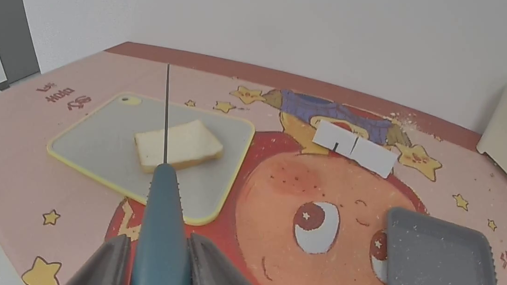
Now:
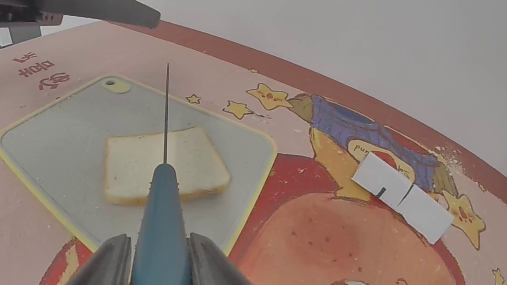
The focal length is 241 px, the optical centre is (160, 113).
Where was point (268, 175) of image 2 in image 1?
[250, 145]
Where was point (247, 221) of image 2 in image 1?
[239, 172]
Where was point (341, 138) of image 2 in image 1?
[305, 116]
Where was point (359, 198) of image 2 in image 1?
[319, 153]
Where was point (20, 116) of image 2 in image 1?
[60, 129]
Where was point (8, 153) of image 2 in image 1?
[60, 155]
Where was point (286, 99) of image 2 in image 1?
[260, 95]
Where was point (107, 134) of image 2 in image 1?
[132, 133]
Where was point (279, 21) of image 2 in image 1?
[250, 35]
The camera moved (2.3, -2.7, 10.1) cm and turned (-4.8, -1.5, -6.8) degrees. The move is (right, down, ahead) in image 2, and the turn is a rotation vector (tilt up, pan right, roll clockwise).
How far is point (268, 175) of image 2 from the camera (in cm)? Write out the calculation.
Same point in image 1: (250, 145)
Lens distortion: too large to triangulate
Depth ~ 21.1 cm
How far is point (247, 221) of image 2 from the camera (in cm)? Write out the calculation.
Same point in image 1: (239, 172)
Lens distortion: too large to triangulate
Depth ~ 17.5 cm
